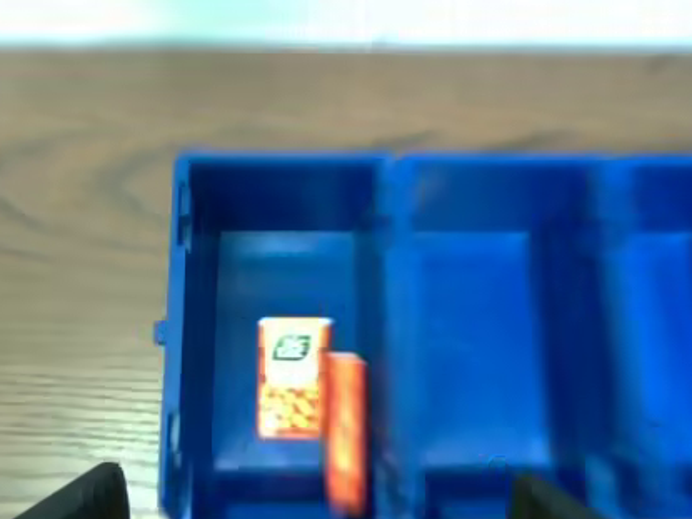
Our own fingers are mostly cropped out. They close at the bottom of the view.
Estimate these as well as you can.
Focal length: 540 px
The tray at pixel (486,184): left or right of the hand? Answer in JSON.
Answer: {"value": "right"}
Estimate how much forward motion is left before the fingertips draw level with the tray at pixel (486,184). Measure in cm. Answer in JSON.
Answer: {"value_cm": 18.8}
